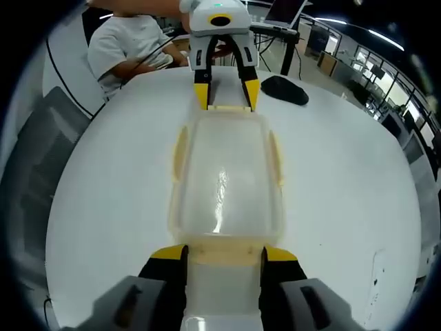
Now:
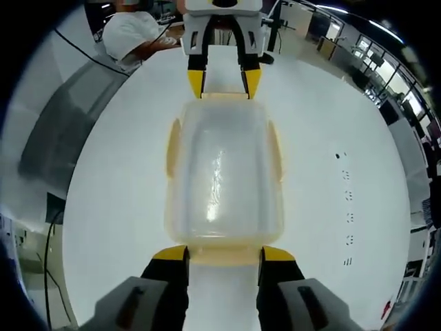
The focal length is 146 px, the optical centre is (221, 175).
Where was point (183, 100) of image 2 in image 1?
[149, 224]
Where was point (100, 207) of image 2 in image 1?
out of view
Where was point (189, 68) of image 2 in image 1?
moved
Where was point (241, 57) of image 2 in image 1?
moved
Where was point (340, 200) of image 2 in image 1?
out of view
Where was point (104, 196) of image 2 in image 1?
out of view
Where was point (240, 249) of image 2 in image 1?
moved
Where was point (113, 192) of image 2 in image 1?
out of view
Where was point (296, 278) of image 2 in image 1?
on the gripper
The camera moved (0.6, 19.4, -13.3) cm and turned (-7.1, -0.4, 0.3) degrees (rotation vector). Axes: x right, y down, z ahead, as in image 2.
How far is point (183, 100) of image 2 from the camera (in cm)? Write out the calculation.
Same point in image 1: (149, 224)
Lens distortion: too large to triangulate
Depth ≈ 27.0 cm
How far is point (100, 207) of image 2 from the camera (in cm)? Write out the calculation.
Same point in image 1: out of view, so can't triangulate
Depth ≈ 18.6 cm
